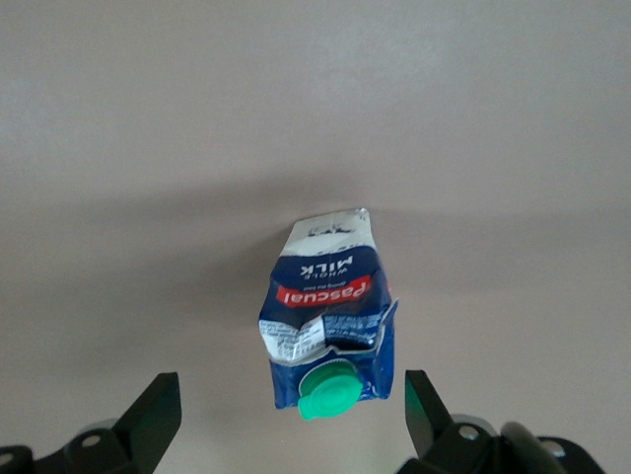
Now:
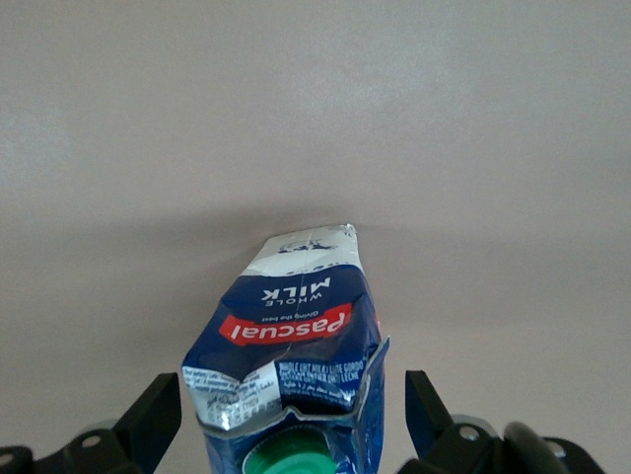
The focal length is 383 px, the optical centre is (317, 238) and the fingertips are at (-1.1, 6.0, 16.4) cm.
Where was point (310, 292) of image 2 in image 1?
[337, 268]
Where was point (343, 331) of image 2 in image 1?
[365, 295]
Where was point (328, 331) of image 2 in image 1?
[354, 296]
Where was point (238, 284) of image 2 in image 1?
[280, 263]
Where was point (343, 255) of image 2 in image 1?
[361, 237]
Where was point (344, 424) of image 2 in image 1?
[367, 357]
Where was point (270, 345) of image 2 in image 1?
[313, 306]
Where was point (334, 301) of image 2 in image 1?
[357, 274]
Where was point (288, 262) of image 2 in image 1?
[317, 244]
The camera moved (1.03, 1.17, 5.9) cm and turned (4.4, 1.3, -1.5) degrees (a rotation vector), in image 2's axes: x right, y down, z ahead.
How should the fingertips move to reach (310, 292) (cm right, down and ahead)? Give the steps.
Match in image 1: (337, 268)
Lens distortion: small
Without the rotation = (337, 268) rotated by (-4.4, -1.3, 1.5) degrees = (327, 298)
Shift in x = 327 - 310 = 17 px
Pixels from centre = 327 - 317 = 10 px
Depth = (focal length × move right - pixels from centre × move ahead) / shift = (383 × 1.03 - 10 × 5.9) / 17 = (394.49 - 59) / 17 = 335.49 / 17 = 19.7 cm
Right of the camera = (x - centre x) × depth / focal length = (310 - 317) × 19.7 / 383 = -0.4 cm
Down from the camera = (y - centre y) × depth / focal length = (292 - 238) × 19.7 / 383 = 2.8 cm
Offset = (right, down, depth) - fingertips = (-0.4, 2.8, 19.7) - (-1.1, 6.0, 16.4) = (0.7, -3.2, 3.3) cm
Would the fingertips close on that exact spot? no
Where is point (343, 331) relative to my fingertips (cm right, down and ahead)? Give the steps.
Match in image 1: (365, 295)
Lens distortion: small
Without the rotation = (365, 295) rotated by (-4.4, -1.3, 1.5) degrees = (355, 326)
Shift in x = 355 - 343 = 12 px
Pixels from centre = 355 - 317 = 38 px
Depth = (focal length × move right - pixels from centre × move ahead) / shift = (383 × 1.03 - 38 × 5.9) / 12 = (394.49 - 224.2) / 12 = 170.29 / 12 = 14.2 cm
Right of the camera = (x - centre x) × depth / focal length = (343 - 317) × 14.2 / 383 = 1.0 cm
Down from the camera = (y - centre y) × depth / focal length = (331 - 238) × 14.2 / 383 = 3.4 cm
Offset = (right, down, depth) - fingertips = (1.0, 3.4, 14.2) - (-1.1, 6.0, 16.4) = (2.1, -2.6, -2.2) cm
Would the fingertips close on that exact spot? no
